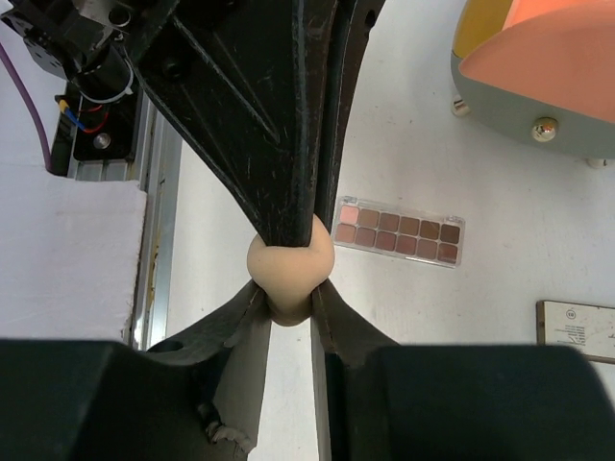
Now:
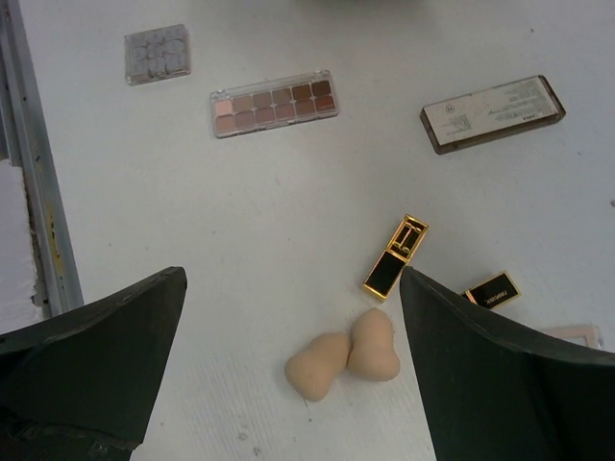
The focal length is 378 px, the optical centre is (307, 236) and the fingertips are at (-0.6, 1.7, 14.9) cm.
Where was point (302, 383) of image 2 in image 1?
out of view
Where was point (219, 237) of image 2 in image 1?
[302, 347]
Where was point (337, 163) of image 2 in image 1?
[437, 320]
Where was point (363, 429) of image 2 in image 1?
out of view
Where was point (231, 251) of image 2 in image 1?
[308, 365]
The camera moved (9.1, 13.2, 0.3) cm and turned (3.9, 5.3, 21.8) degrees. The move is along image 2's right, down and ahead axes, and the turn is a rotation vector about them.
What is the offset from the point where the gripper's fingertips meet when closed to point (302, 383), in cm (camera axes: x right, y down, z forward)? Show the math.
Match in image 1: out of view, so can't triangulate
Depth by eye ~ 27.7 cm
Right of the camera = (x - centre x) * depth / focal length = (302 - 307) * 27.7 / 378 = -0.4 cm
Down from the camera = (y - centre y) * depth / focal length = (383 - 236) * 27.7 / 378 = 10.8 cm
From the fingertips = (right, down, depth) - fingertips = (-0.4, 10.8, 27.7) - (-0.6, 1.7, 14.9) = (0.2, 9.1, 12.8) cm
Between the fingers? no
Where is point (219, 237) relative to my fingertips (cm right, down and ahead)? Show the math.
Match in image 1: (302, 347)
Lens distortion: small
Corrected for the turn = (302, 347) rotated by (-3.9, -5.3, -21.8) degrees = (315, 375)
Shift in y = 375 - 237 = 138 px
Pixels from centre = 375 - 236 = 139 px
Depth = (focal length * move down - pixels from centre * move ahead) / shift = (378 * 13.2 - 139 * 0.3) / 138 = (4989.6 - 41.7) / 138 = 4947.9 / 138 = 35.9 cm
Right of the camera = (x - centre x) * depth / focal length = (219 - 307) * 35.9 / 378 = -8.4 cm
Down from the camera = (y - centre y) * depth / focal length = (237 - 236) * 35.9 / 378 = 0.1 cm
From the fingertips = (right, down, depth) - fingertips = (-8.4, 0.1, 35.9) - (-0.6, 1.7, 14.9) = (-7.8, -1.6, 21.0) cm
Between the fingers? no
